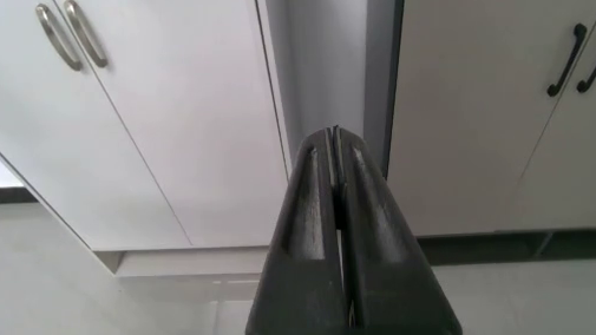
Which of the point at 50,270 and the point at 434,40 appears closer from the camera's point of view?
the point at 434,40

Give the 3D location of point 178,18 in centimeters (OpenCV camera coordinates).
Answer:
(-17.7, -22.2, 57.4)

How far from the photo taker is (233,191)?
929 millimetres

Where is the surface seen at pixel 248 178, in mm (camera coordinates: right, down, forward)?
(-113, 25, 891)

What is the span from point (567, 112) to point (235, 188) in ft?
2.330

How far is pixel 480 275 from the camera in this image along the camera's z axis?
3.359 ft

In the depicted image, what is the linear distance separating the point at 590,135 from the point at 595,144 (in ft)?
0.133

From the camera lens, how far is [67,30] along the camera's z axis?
0.597 m

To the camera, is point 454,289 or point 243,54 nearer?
point 243,54

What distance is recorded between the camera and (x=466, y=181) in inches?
35.63

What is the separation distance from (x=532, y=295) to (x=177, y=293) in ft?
3.030

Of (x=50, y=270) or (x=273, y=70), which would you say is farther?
(x=50, y=270)

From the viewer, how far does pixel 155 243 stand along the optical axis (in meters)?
1.109

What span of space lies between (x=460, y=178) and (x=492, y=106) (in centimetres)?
22.1

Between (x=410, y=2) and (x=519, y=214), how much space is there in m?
0.748

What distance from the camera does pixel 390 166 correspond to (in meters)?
0.848

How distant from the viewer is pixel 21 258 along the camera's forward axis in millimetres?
1099

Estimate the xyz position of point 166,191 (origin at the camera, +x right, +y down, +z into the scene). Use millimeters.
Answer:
(-316, 58, 945)

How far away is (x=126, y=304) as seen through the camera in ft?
3.353

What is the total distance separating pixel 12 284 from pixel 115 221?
1.052 ft

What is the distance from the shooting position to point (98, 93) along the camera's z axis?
0.702 metres
